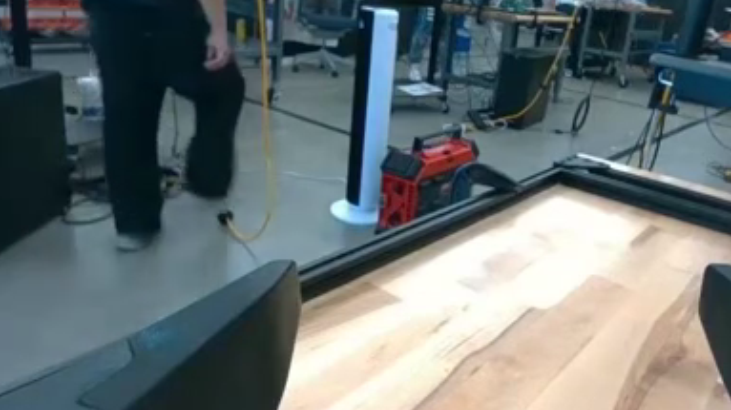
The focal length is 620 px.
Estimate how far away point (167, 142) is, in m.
3.263
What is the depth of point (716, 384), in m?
0.435
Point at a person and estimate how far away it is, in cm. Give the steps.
Position in the image: (144, 23)
Edges: (94, 45), (226, 27)
Apparent size = √((226 − 94)² + (45 − 27)²) = 133 px
Real size ≈ 40.9 cm
Distance = focal length × real size ÷ apparent size = 620 × 40.9 ÷ 133 = 190.7 cm
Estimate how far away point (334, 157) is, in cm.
342.6
